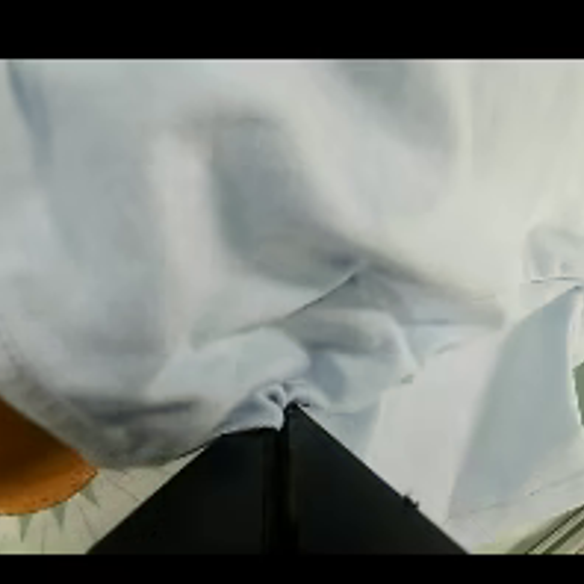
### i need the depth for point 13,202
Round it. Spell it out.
Ten centimetres.

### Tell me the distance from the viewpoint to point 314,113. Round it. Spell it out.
Thirteen centimetres.

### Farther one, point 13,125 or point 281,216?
Point 281,216.

